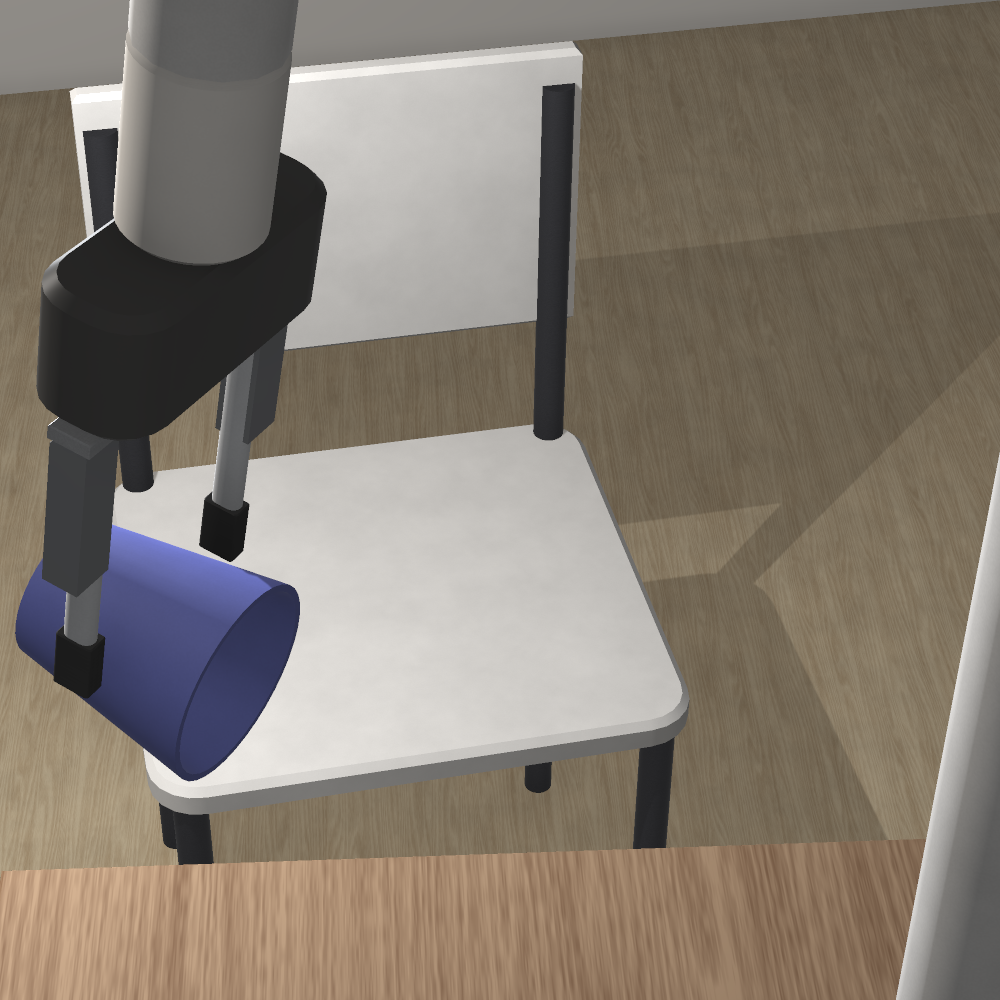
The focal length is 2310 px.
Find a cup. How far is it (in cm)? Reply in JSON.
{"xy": [174, 647], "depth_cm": 83.2}
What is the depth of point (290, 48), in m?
0.707
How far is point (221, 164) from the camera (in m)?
0.709
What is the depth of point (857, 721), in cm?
251.0
